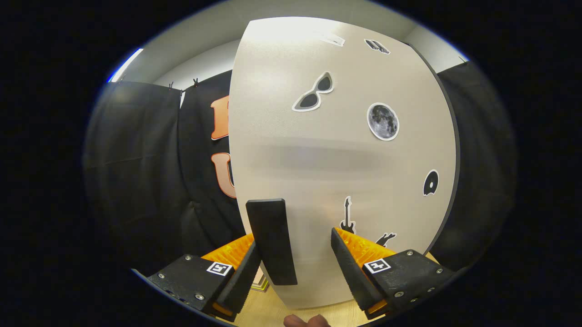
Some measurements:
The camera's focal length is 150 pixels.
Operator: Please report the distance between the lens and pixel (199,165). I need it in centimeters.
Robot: 74.4 cm
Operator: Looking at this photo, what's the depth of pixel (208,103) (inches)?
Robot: 27.7 in
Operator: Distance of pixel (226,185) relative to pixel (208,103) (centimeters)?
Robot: 58.1 cm
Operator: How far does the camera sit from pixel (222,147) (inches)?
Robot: 28.0 in
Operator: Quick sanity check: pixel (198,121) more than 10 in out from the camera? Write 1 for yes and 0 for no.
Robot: 1
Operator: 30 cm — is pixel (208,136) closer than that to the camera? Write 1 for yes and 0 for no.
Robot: 0
